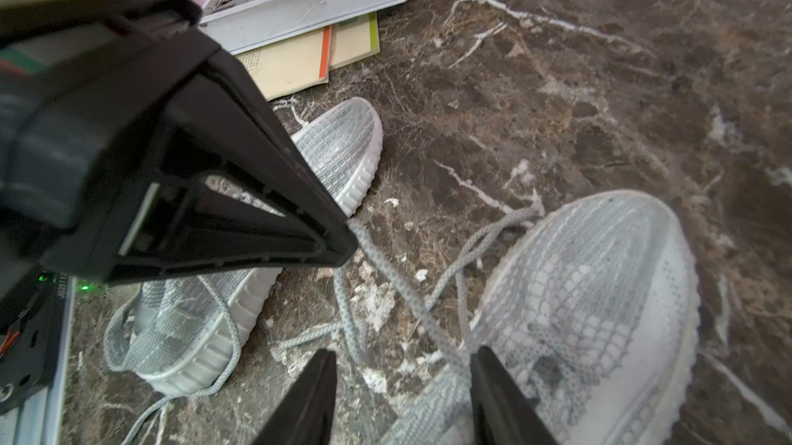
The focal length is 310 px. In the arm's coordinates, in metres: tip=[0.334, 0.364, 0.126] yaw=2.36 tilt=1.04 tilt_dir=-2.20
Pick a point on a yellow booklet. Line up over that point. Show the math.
Yellow booklet: at (293, 66)
Where the gripper would land: (433, 377)
Gap right in the picture: about -0.152 m
Gap up in the picture: about 0.294 m
Picture right, in the arm's axes = (cos(yaw), sin(yaw)) = (cos(2.36), sin(2.36)) = (-0.710, 0.704)
Picture up, in the arm's axes = (-sin(yaw), cos(yaw)) = (-0.704, -0.710)
Move = gap right * picture right + gap up * picture up = -0.152 * (-0.710, 0.704) + 0.294 * (-0.704, -0.710) = (-0.099, -0.316) m
Goal = tip + move = (0.334, 0.364) + (-0.099, -0.316) = (0.235, 0.048) m
Length of the move = sqrt((-0.099)^2 + (-0.316)^2) = 0.331 m
Lined up already (within 0.02 m)? 0.331 >= 0.02, so no
